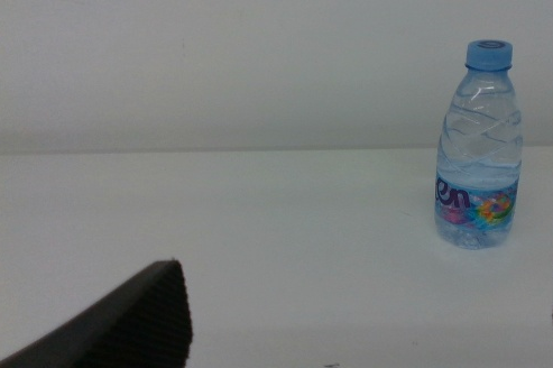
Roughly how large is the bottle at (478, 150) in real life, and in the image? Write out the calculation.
Real span ≈ 16.2 cm
Opposite edges: (471, 248), (488, 40)
Span in pixels = √((488 − 471)² + (248 − 40)²) = 209 px
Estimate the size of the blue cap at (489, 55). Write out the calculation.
Real span ≈ 3.1 cm
Opposite edges: (467, 55), (512, 55)
Span in pixels = 512 − 467 = 45 px
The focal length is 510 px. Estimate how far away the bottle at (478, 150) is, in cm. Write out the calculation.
Depth = focal length × real span ÷ span in pixels = 510 × 16.2 ÷ 209 = 39.5 cm
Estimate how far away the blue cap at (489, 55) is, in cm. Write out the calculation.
Depth = focal length × real span ÷ span in pixels = 510 × 3.1 ÷ 45 = 35.1 cm
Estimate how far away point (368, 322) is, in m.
0.358
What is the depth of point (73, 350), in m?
0.085
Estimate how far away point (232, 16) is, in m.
0.589
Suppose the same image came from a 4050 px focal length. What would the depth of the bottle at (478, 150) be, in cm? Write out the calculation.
Depth = focal length × real span ÷ span in pixels = 4050 × 16.2 ÷ 209 = 313.9 cm
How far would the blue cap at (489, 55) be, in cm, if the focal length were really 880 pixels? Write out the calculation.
Depth = focal length × real span ÷ span in pixels = 880 × 3.1 ÷ 45 = 60.6 cm
